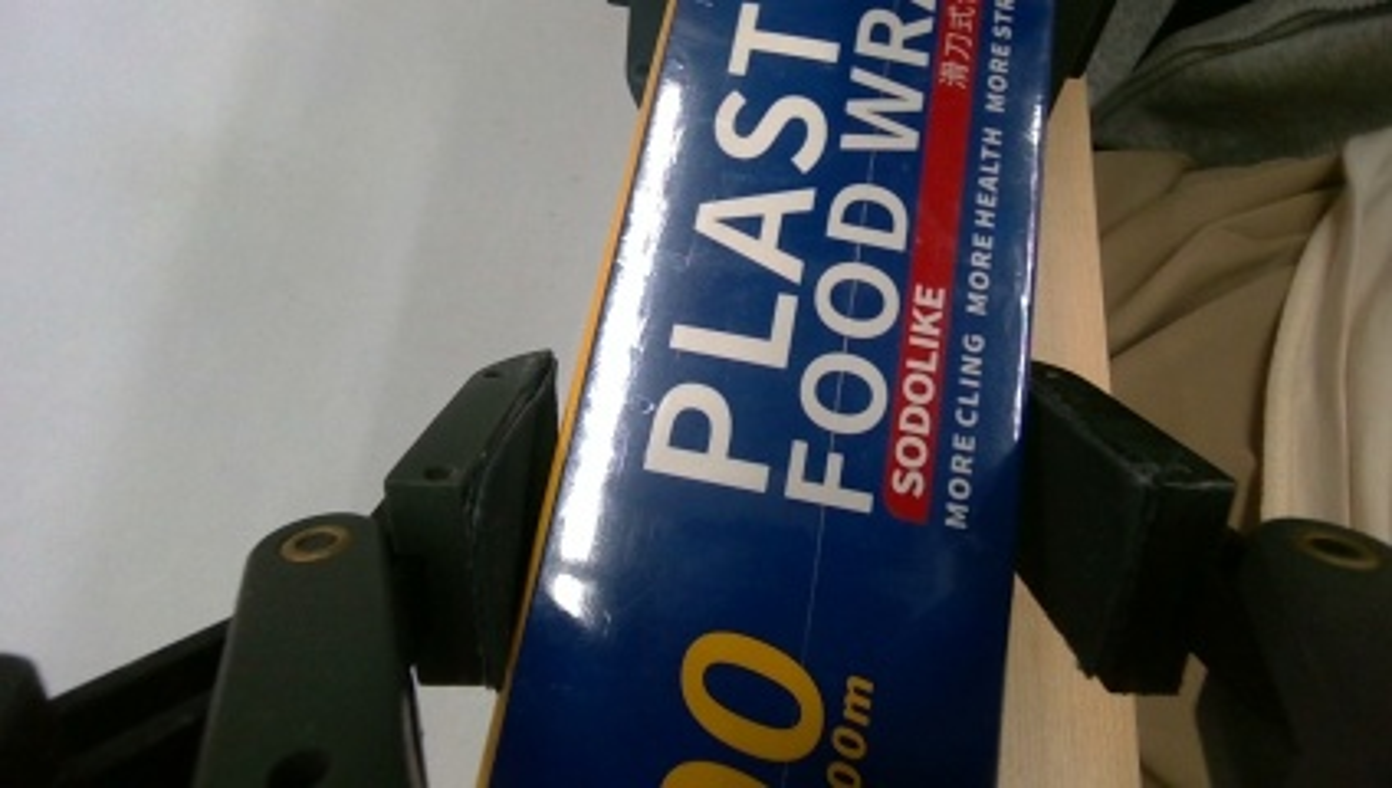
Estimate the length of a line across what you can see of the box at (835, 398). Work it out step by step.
Actual size ≈ 5.0 cm
Edges: (579, 379), (1017, 412)
Apparent size = √((1017 − 579)² + (412 − 379)²) = 439 px
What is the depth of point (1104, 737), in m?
0.191
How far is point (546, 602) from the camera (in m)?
0.076
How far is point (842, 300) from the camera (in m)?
0.083
